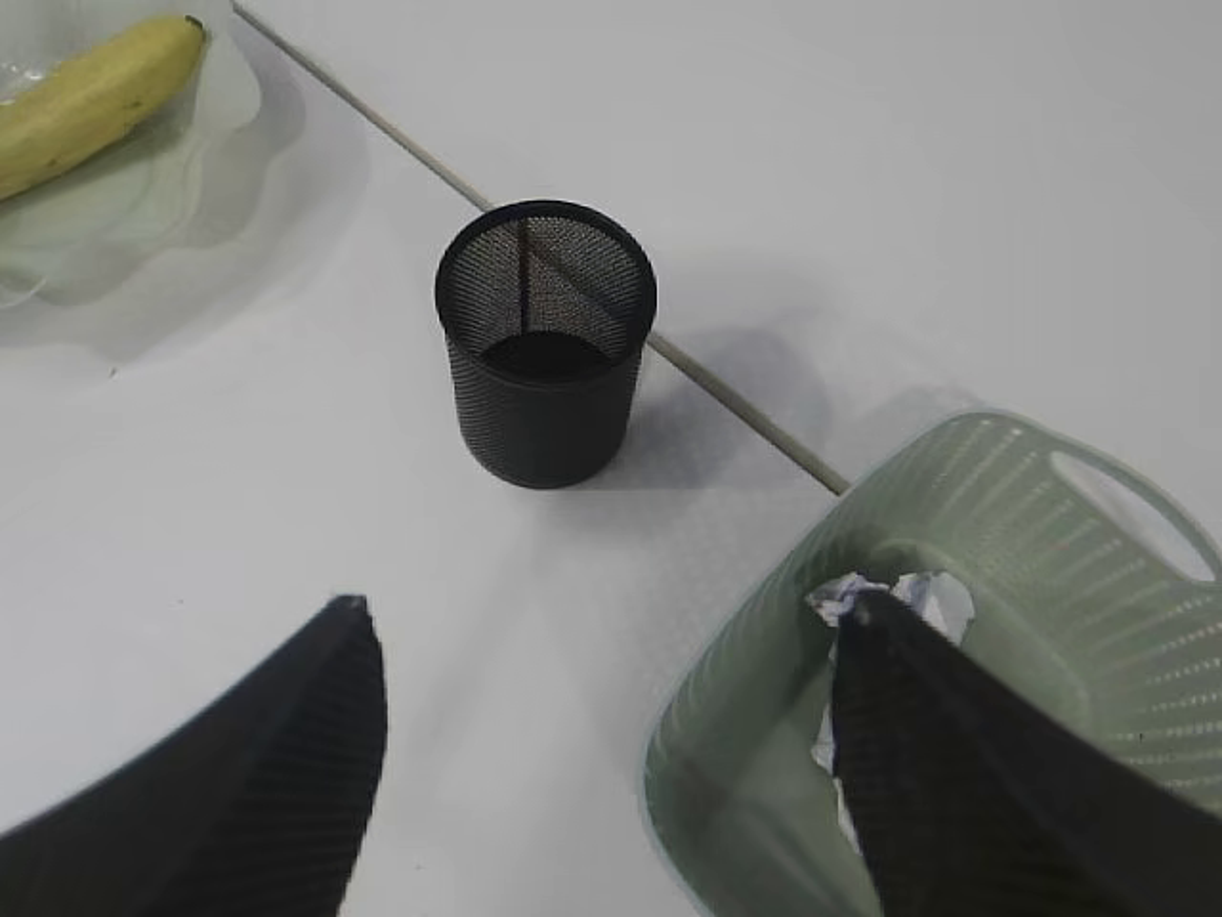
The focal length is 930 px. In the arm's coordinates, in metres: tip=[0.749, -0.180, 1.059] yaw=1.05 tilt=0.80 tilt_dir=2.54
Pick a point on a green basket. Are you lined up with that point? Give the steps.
Green basket: at (1089, 625)
Spot straight below the gripper: (538, 729)
Gap right in the image ≈ 0.225 m
Gap up in the image ≈ 0.038 m
Image right, in the arm's axes = (cos(yaw), sin(yaw)) = (cos(1.05), sin(1.05)) = (0.498, 0.867)
Image up, in the arm's axes = (-sin(yaw), cos(yaw)) = (-0.867, 0.498)
Move = gap right × image right + gap up × image up = 0.225 × (0.498, 0.867) + 0.038 × (-0.867, 0.498) = (0.079, 0.214) m
Goal = tip + move = (0.749, -0.180) + (0.079, 0.214) = (0.828, 0.034) m
Distance to move = √(0.079² + 0.214²) = 0.228 m
Lined up (within 0.02 m)? 0.228 ≥ 0.02, so no
